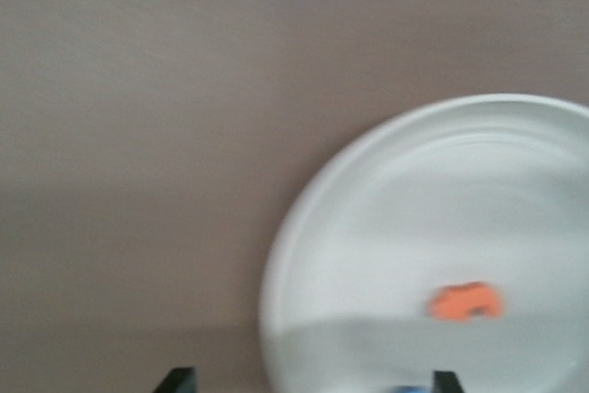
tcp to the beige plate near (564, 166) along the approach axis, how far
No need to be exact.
Around 5 cm to go.
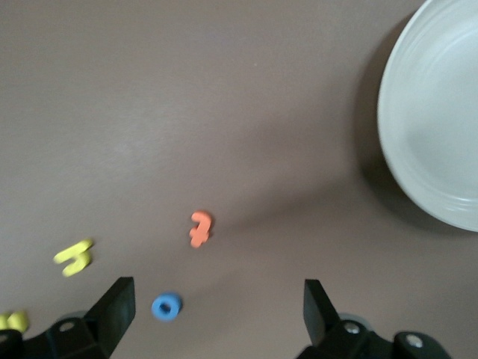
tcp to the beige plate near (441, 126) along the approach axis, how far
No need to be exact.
Around 8 cm to go.
